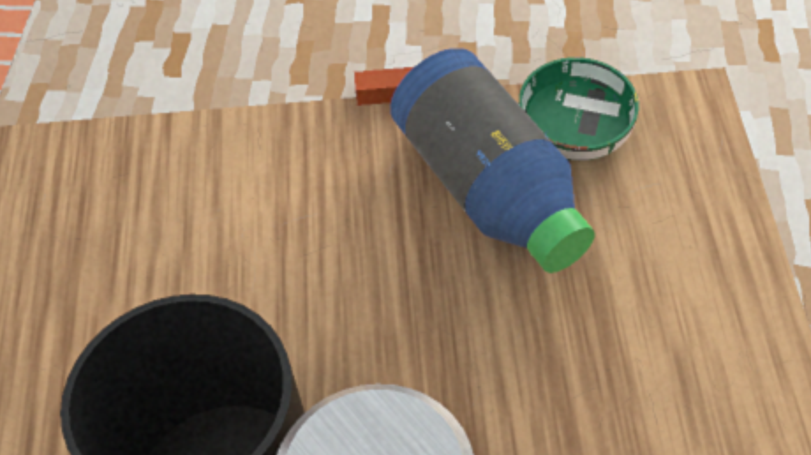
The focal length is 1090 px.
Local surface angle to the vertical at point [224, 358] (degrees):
0
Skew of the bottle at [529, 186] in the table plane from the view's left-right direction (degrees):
59
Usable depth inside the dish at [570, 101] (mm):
14
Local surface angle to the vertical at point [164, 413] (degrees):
0
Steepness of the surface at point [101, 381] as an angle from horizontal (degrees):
90
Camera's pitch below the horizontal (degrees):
56
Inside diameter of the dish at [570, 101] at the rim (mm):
60
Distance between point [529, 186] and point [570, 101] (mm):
104
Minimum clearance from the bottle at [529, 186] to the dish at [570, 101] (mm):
5
